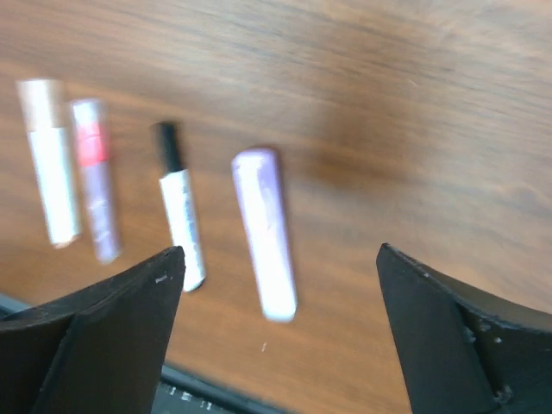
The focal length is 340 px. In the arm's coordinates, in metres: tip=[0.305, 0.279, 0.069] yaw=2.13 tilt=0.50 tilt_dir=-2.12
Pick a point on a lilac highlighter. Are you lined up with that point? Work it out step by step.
Lilac highlighter: at (255, 172)
Going straight down, the gripper lands at: (304, 201)
Error right in the picture ≈ -0.025 m
Error up in the picture ≈ 0.020 m
Picture right, in the arm's axes = (cos(yaw), sin(yaw)) = (cos(2.13), sin(2.13)) = (-0.531, 0.848)
Picture up, in the arm's axes = (-sin(yaw), cos(yaw)) = (-0.848, -0.531)
Move = error right × picture right + error up × picture up = -0.025 × (-0.531, 0.848) + 0.020 × (-0.848, -0.531) = (-0.004, -0.032) m
New position = tip + move = (0.305, 0.279) + (-0.004, -0.032) = (0.301, 0.247) m
Length of the move = √((-0.004)² + (-0.032)²) = 0.032 m
Lined up (within 0.02 m)? 0.032 ≥ 0.02, so no
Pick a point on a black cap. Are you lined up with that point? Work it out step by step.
Black cap: at (166, 129)
Going straight down, the gripper lands at: (304, 201)
Error right in the picture ≈ -0.082 m
Error up in the picture ≈ 0.040 m
Picture right, in the arm's axes = (cos(yaw), sin(yaw)) = (cos(2.13), sin(2.13)) = (-0.531, 0.848)
Picture up, in the arm's axes = (-sin(yaw), cos(yaw)) = (-0.848, -0.531)
Move = error right × picture right + error up × picture up = -0.082 × (-0.531, 0.848) + 0.040 × (-0.848, -0.531) = (0.010, -0.091) m
New position = tip + move = (0.305, 0.279) + (0.010, -0.091) = (0.315, 0.188) m
Length of the move = √(0.010² + (-0.091)²) = 0.092 m
Lined up (within 0.02 m)? 0.092 ≥ 0.02, so no
